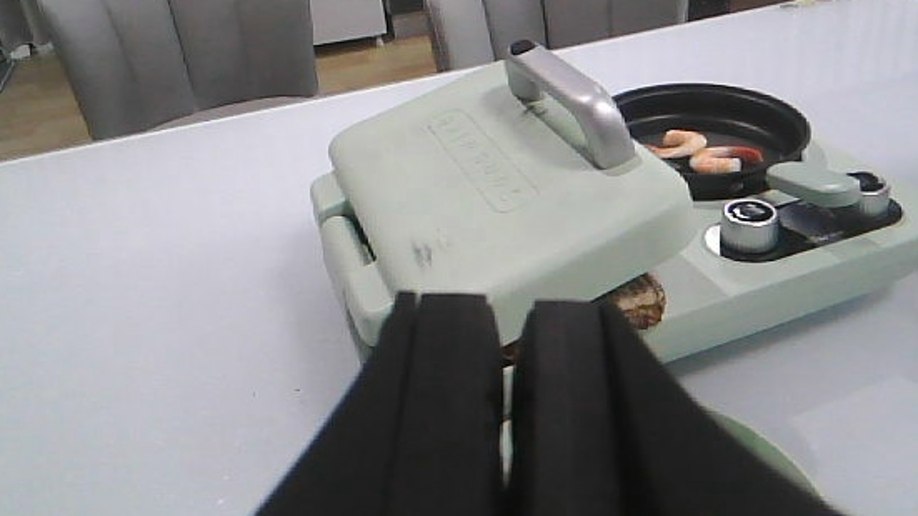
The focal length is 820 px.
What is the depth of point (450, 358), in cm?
9.8
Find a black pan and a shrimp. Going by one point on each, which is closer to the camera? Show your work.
Black pan: pixel (733, 117), depth ≈ 66.2 cm
Shrimp: pixel (718, 158), depth ≈ 59.0 cm
Compare the depths: 59.0 < 66.2
Closer to the camera: shrimp
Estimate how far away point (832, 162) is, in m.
0.587
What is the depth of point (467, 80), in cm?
60.1
